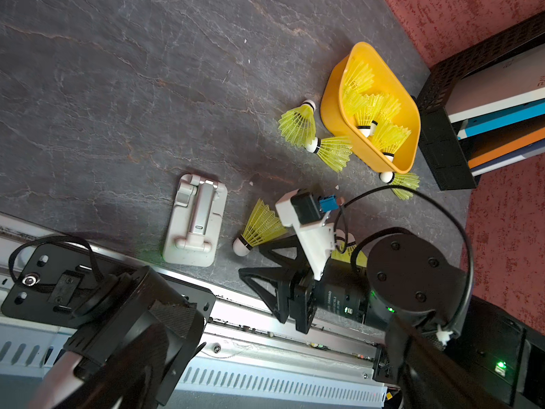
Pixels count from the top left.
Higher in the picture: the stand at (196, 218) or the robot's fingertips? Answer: the stand at (196, 218)
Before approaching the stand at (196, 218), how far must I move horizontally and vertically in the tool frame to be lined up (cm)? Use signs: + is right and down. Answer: (-10.4, +6.1)
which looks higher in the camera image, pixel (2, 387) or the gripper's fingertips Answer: the gripper's fingertips
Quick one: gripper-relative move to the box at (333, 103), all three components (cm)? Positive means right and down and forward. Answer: (+9.8, -5.3, +36.6)
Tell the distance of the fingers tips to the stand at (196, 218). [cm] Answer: 22.6
